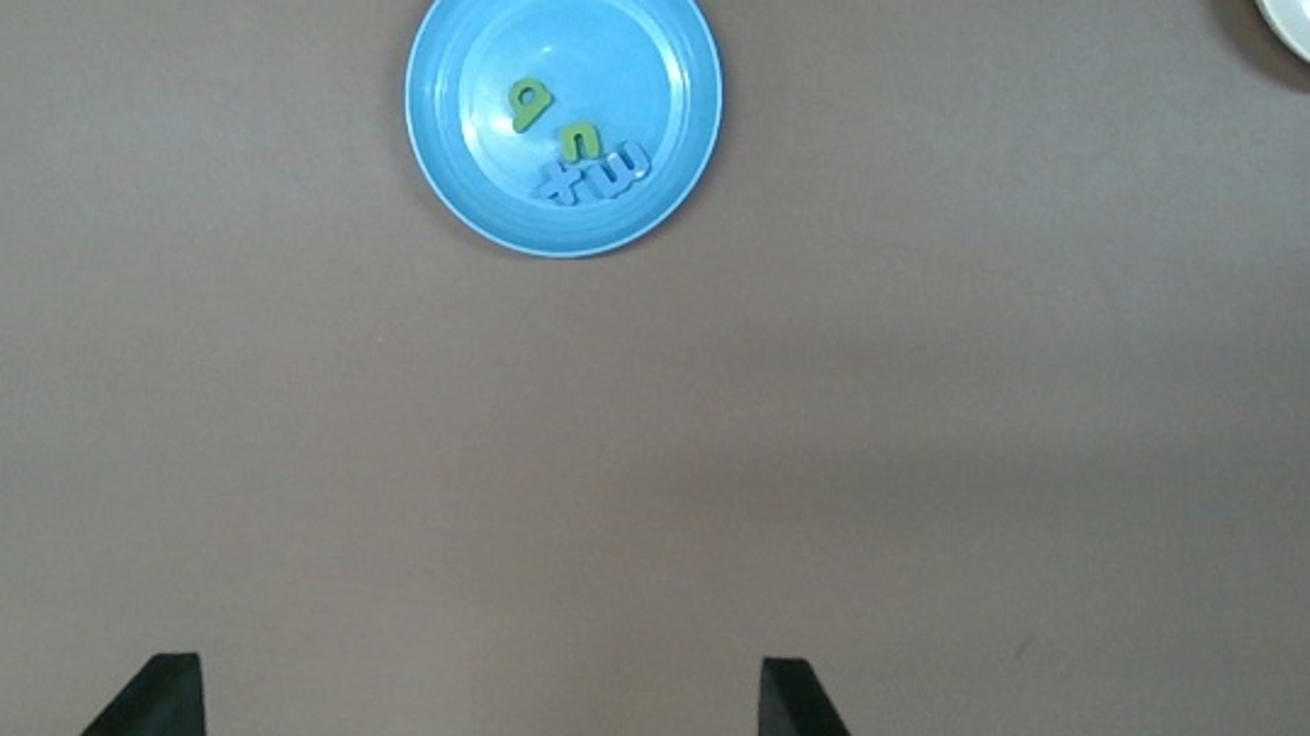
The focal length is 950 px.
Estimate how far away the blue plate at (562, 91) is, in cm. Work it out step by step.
True size ≈ 19.8 cm
Edges: (407, 95), (720, 95)
Apparent size = 720 − 407 = 313 px
Depth = focal length × true size ÷ apparent size = 950 × 19.8 ÷ 313 = 60.1 cm
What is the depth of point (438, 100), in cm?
60.4
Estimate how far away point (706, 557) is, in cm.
65.6
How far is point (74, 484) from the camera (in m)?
0.663
